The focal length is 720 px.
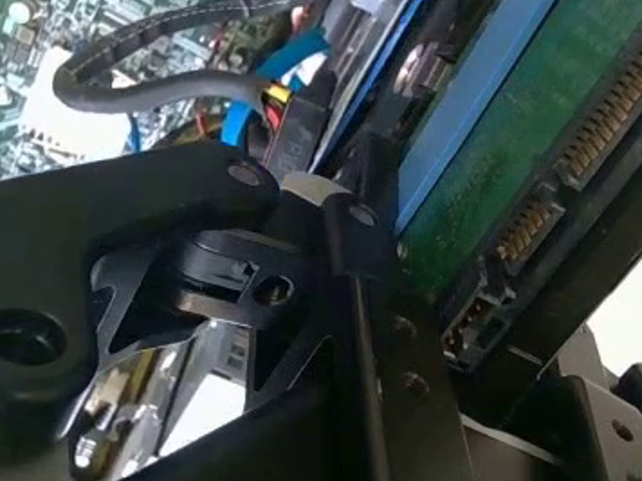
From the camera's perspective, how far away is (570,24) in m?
0.11

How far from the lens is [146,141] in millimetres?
337

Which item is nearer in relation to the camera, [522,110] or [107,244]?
[107,244]

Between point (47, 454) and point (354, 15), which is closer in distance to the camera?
point (47, 454)

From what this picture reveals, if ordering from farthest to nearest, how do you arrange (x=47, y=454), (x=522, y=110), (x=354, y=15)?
(x=354, y=15), (x=522, y=110), (x=47, y=454)

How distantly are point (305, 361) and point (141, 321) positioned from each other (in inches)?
1.08

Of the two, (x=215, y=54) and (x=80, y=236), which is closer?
(x=80, y=236)

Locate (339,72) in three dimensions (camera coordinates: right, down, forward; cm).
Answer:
(0.6, -5.4, 23.1)

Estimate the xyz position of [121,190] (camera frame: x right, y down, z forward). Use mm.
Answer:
(-26, -7, 98)

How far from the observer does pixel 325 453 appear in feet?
0.26

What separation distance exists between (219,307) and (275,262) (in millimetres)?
11

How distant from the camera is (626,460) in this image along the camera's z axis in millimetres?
92

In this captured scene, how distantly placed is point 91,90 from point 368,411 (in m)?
0.11

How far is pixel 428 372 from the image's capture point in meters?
0.09

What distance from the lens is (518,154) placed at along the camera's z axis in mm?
113

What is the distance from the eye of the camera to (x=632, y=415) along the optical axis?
0.10 meters

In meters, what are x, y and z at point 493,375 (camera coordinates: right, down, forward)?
(0.028, 0.022, 0.116)

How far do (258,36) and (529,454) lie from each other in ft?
0.85

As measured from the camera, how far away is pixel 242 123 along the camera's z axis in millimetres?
234

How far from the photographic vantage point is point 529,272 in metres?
0.11

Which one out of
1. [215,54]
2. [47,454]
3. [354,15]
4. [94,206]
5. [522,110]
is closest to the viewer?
[47,454]

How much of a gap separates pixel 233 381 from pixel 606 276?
0.15 meters
